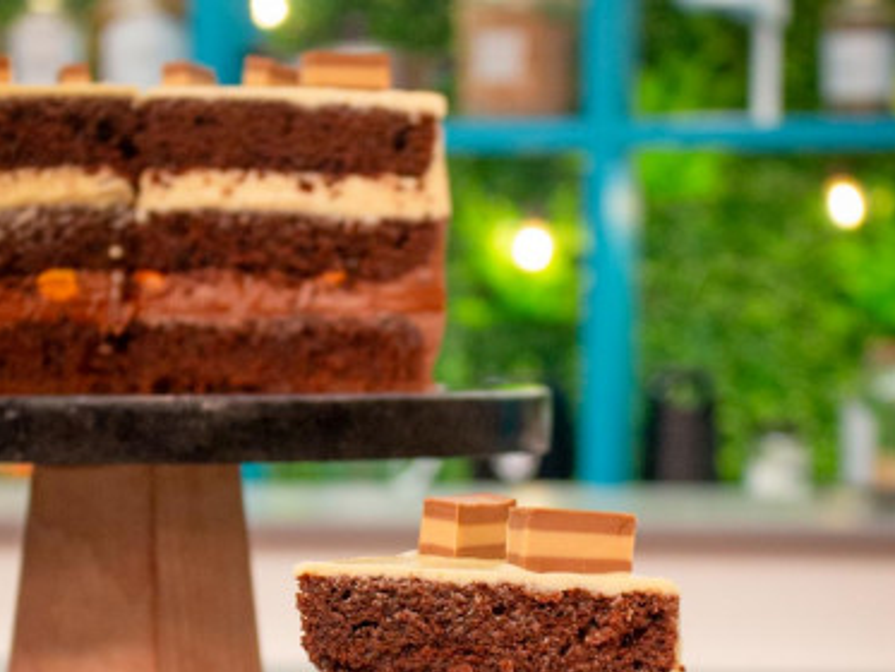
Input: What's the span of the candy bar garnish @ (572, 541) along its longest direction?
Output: 1.2 in
